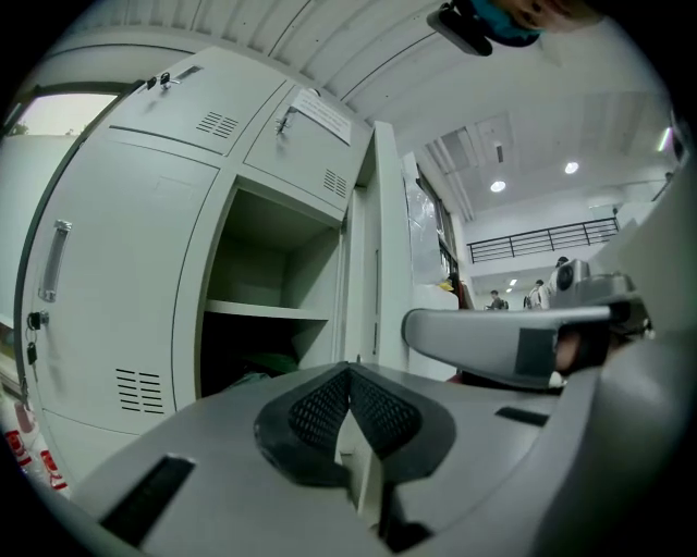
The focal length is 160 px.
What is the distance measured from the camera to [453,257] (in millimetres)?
4290

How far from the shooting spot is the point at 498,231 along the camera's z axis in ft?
14.010

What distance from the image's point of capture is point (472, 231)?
16.474ft

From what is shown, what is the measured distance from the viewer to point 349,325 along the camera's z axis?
319 millimetres

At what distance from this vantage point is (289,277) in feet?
2.048

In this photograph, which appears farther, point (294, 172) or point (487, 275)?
point (487, 275)

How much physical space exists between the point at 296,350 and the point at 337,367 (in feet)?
1.419

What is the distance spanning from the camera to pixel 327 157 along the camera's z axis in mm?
372

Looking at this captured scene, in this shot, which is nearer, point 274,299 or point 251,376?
point 251,376

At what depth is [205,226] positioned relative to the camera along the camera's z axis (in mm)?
189

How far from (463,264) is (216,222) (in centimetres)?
604.3

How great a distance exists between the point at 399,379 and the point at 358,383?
0.090ft

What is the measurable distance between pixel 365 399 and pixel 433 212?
1288 millimetres

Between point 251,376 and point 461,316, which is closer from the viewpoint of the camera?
point 461,316

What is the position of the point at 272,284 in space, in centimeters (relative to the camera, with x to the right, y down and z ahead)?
(-31.3, 1.5, 65.1)

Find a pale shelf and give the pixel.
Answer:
[268,311]

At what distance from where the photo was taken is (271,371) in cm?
30.9

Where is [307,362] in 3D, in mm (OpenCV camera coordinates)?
(-112, 228, 422)
